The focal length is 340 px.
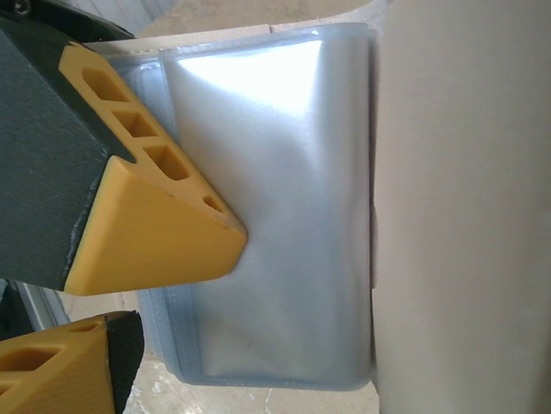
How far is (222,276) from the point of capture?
0.316 feet

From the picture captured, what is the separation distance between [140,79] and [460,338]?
0.097 m

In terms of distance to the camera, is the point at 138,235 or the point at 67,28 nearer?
the point at 138,235

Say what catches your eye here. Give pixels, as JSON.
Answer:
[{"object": "clear sleeve", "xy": [275, 216]}, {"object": "beige cover", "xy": [465, 216]}]

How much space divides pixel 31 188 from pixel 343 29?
75mm

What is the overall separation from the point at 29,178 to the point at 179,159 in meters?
0.032

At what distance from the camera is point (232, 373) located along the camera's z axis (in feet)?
0.338

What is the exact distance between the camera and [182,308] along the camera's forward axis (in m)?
0.103

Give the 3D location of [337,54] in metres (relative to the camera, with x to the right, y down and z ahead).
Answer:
(0.014, -0.033, 0.074)

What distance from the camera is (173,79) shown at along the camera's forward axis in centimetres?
8.5

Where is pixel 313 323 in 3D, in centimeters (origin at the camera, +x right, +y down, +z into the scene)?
(1.1, 3.2, 9.2)

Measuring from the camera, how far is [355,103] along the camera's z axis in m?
0.077

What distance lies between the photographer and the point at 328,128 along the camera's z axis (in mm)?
78

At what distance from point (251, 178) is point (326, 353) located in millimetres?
52

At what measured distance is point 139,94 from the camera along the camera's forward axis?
87 millimetres

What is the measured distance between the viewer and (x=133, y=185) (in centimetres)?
6.7

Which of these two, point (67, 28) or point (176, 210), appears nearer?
point (176, 210)
